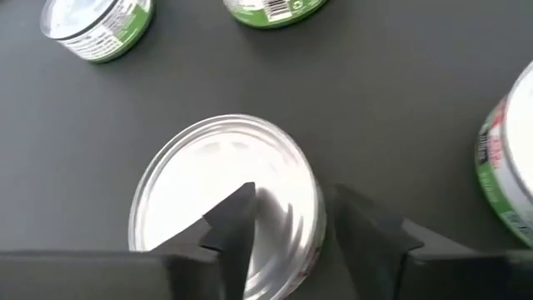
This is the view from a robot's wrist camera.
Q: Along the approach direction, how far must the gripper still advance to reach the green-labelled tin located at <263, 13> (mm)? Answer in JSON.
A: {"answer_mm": 88}
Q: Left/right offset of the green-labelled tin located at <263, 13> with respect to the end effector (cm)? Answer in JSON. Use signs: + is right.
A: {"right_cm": -1.4}
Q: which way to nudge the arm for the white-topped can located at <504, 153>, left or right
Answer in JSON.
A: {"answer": "right"}
